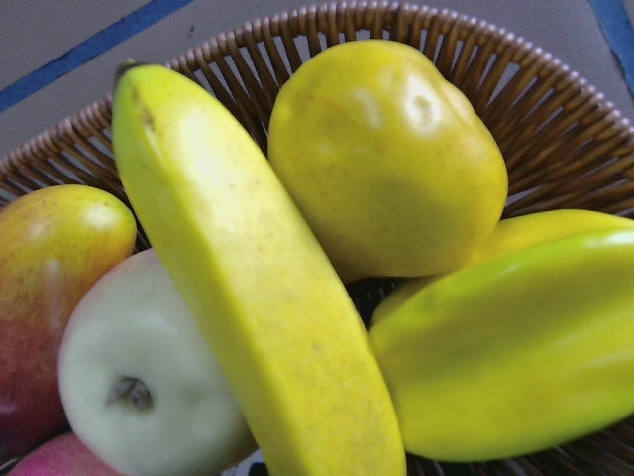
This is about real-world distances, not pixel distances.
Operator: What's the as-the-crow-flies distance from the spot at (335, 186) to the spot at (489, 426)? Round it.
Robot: 0.08 metres.
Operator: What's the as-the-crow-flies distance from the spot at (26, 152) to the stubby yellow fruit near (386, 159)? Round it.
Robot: 0.15 metres.
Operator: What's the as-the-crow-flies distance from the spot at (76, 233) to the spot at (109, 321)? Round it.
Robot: 0.05 metres.
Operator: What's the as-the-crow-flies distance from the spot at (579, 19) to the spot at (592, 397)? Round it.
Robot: 0.14 metres.
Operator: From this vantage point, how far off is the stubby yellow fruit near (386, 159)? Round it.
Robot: 0.11 metres.
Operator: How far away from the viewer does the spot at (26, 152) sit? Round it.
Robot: 0.18 metres.
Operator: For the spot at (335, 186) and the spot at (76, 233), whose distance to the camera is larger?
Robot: The spot at (76, 233).
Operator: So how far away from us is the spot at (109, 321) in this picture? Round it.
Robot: 0.14 metres.
